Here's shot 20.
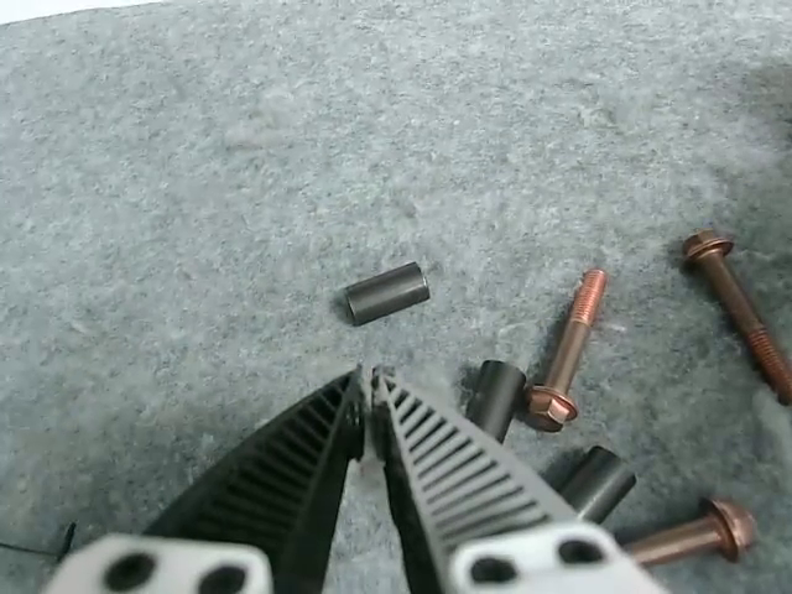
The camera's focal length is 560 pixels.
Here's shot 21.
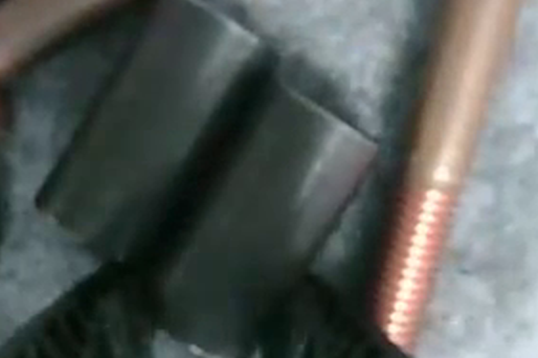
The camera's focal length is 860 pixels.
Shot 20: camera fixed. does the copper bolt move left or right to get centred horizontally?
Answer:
left
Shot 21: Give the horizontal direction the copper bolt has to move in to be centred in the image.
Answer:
left
